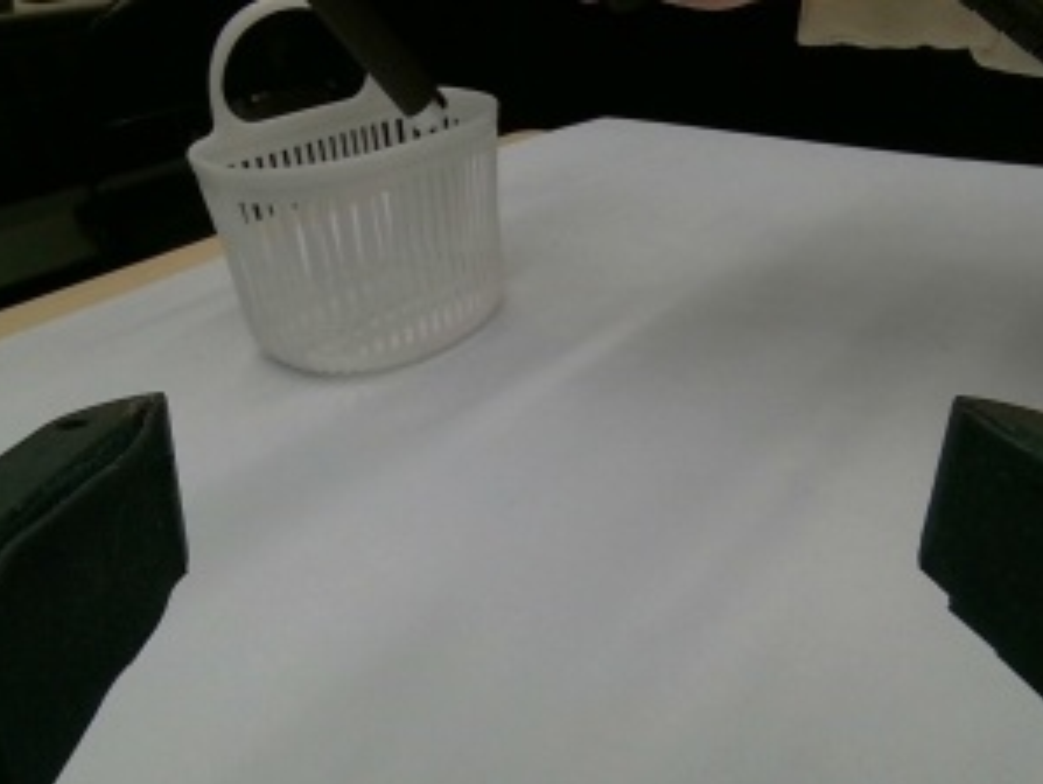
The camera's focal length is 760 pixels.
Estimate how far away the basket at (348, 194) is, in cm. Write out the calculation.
Real size ≈ 12.2 cm
Edges: (201, 187), (495, 187)
Apparent size = 495 - 201 = 294 px
Depth = focal length · real size / apparent size = 760 · 12.2 / 294 = 31.5 cm
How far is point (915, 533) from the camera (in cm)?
23.4
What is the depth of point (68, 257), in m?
1.524
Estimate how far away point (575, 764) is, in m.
0.178
